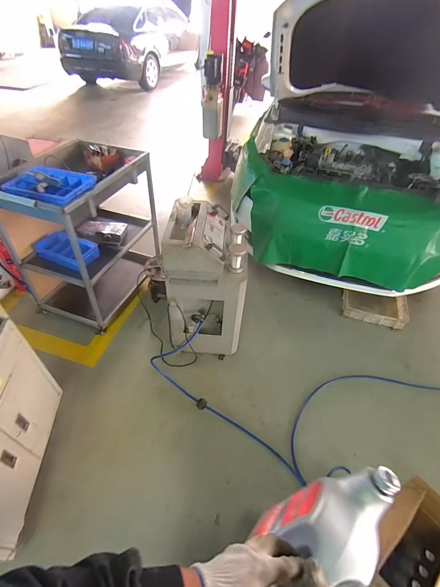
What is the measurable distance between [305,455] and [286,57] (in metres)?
2.577

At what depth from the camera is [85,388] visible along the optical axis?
1.825 m

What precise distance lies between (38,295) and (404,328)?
267.2cm

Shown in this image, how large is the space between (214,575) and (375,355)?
2.095m

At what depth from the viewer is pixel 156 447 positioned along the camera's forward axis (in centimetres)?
162.3

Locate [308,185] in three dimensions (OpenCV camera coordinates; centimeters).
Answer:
(54.4, -66.6, 192.7)

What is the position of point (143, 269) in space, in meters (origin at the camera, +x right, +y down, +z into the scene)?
(-0.613, -0.192, 2.451)

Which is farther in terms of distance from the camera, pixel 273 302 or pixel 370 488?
pixel 273 302

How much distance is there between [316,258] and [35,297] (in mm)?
2016

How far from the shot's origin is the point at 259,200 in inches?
82.56

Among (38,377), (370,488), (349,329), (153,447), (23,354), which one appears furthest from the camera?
(349,329)

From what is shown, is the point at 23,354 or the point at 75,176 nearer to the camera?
the point at 23,354

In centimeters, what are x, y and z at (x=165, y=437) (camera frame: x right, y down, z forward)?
(-29.9, 78.8, 165.2)

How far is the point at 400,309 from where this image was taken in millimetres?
2331

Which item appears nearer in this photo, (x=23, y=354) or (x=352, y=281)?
(x=23, y=354)

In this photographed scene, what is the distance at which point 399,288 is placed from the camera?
77.75 inches

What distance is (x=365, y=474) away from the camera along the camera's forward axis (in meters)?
0.529

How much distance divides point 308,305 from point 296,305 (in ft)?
0.308

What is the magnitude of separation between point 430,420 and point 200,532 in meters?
1.361

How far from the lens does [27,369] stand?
1.319 metres

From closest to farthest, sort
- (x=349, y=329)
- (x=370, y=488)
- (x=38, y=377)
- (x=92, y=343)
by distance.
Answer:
(x=370, y=488), (x=38, y=377), (x=92, y=343), (x=349, y=329)

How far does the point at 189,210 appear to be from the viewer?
1.564 metres

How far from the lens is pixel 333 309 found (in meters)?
2.374
